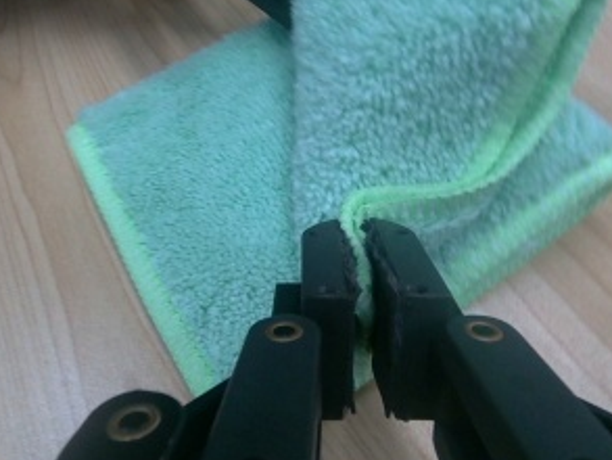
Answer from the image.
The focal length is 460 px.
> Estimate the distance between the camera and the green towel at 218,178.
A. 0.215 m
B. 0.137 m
B.
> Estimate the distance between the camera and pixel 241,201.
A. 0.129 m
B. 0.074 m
A.
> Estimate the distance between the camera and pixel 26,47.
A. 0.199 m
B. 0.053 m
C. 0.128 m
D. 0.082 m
A.
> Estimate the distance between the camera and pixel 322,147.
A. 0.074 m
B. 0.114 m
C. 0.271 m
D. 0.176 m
B.
